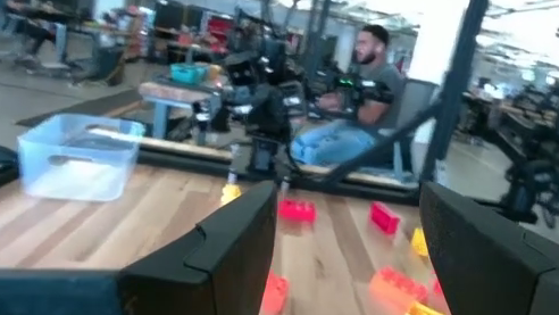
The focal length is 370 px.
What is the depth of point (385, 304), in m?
0.45
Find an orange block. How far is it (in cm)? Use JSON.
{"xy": [393, 287], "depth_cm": 45.8}
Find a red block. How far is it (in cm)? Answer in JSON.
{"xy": [383, 217], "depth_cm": 67.0}
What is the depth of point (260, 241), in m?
0.08
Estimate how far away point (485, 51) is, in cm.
438.4
